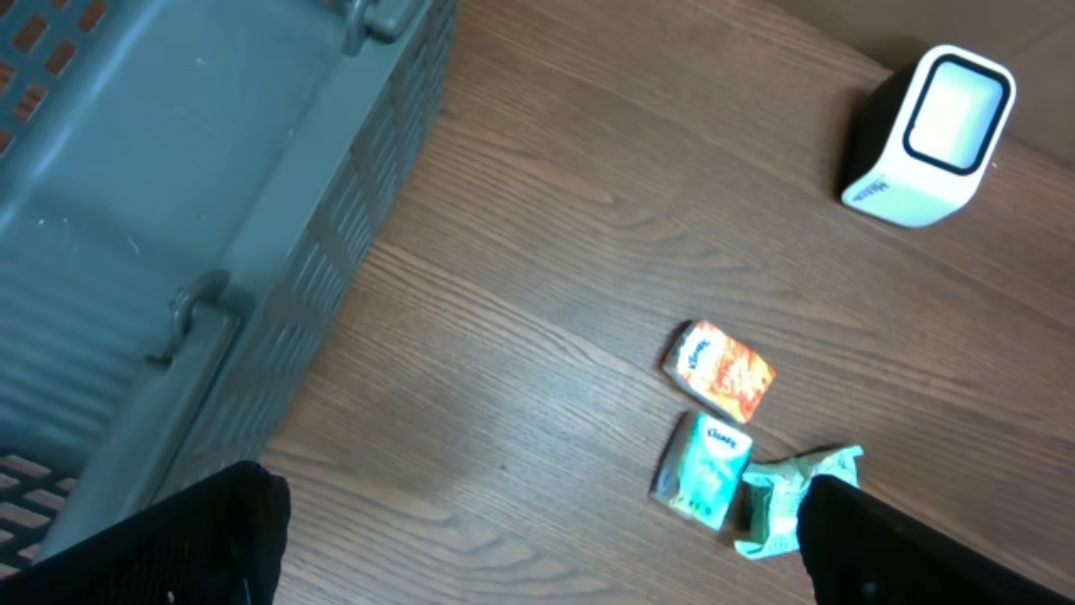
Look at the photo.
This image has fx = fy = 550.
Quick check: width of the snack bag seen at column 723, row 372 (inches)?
Roughly 2.1 in
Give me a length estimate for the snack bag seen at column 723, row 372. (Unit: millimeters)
Roughly 76 mm
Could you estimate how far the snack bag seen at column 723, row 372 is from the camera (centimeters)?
Roughly 42.2 cm
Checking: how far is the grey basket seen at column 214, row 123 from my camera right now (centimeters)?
Roughly 39.3 cm
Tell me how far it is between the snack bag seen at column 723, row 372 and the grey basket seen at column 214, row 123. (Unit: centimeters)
Roughly 42.2 cm
